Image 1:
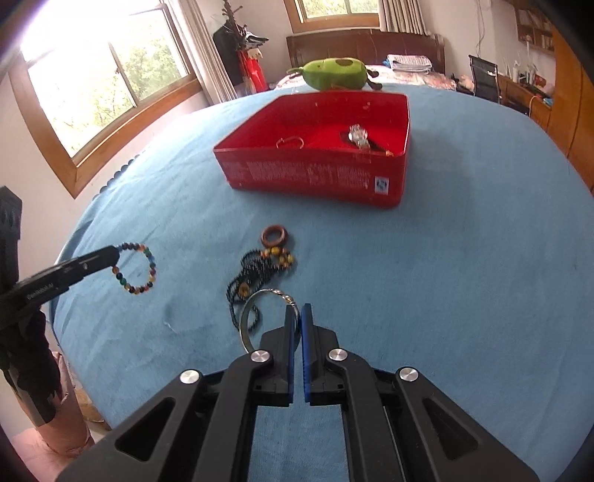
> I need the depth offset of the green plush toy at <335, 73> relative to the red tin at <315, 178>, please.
21.2 cm.
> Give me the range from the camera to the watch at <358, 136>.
31.7 cm.
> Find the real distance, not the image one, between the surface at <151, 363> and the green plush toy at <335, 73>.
71.0 cm.
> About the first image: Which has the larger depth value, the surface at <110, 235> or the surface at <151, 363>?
The surface at <110, 235>.
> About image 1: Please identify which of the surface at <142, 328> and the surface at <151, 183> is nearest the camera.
The surface at <142, 328>.
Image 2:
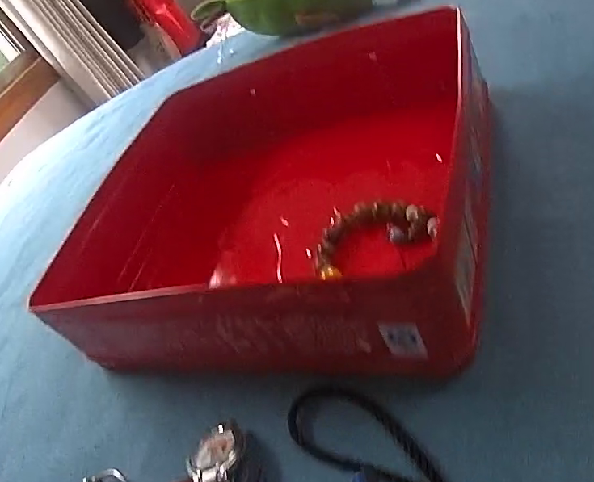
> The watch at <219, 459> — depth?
19.9 cm.
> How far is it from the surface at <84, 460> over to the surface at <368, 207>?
22.4 cm.
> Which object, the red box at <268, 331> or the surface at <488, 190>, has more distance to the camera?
The surface at <488, 190>.
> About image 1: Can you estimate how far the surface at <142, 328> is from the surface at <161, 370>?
6.3 cm.
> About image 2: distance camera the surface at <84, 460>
25.7 cm.
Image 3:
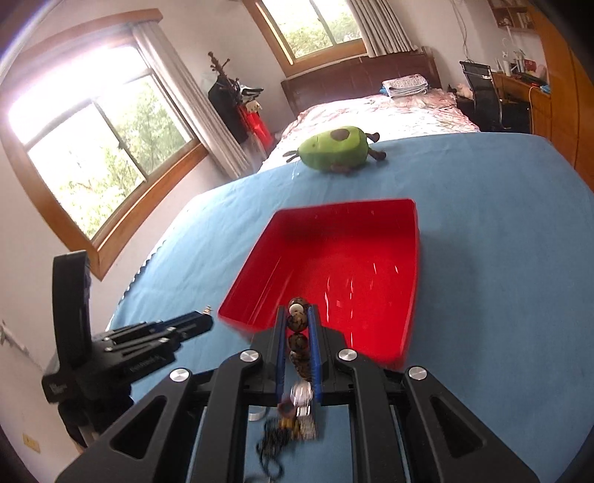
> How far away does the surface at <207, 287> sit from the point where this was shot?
47.2 cm.
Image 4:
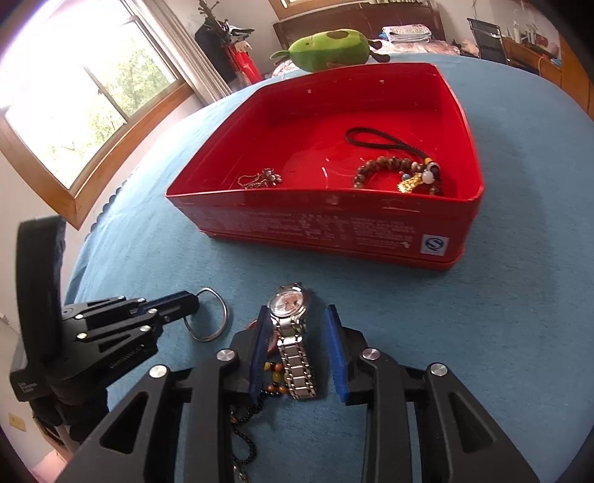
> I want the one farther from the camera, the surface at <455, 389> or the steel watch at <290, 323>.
The steel watch at <290, 323>.
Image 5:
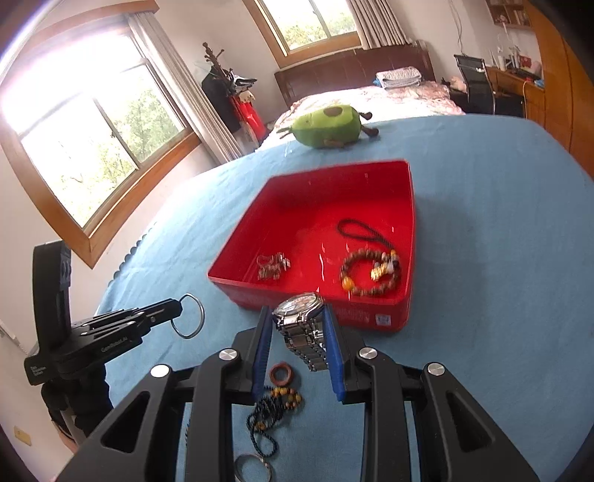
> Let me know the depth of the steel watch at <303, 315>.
11.9 cm.
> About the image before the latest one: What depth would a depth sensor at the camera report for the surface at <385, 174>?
18.8 cm.
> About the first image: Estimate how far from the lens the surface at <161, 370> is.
18.5 cm.
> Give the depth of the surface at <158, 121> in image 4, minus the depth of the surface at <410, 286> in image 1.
110.5 cm.
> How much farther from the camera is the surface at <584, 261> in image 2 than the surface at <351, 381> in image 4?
13.2 cm.
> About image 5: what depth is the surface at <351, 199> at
38.3 cm.
